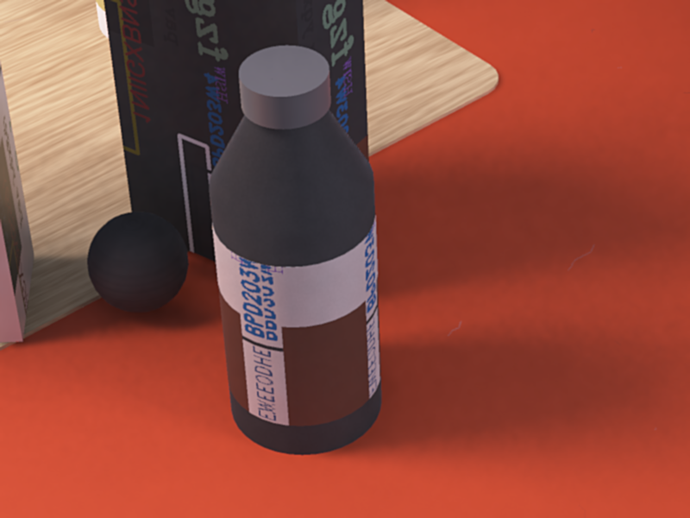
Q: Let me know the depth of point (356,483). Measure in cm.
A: About 73.3cm from the camera.
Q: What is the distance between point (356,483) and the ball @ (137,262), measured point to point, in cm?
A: Best guess: 12.6cm.
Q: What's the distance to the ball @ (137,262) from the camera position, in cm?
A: Around 78.1cm.
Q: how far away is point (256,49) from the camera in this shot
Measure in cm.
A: Maybe 74.2cm.
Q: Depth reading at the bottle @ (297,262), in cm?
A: Its depth is about 68.6cm.
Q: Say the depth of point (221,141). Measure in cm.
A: Its depth is about 78.3cm.
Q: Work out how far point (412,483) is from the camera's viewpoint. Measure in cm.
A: Approximately 73.2cm.
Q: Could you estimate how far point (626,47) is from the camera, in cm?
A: It's 94.3cm away.
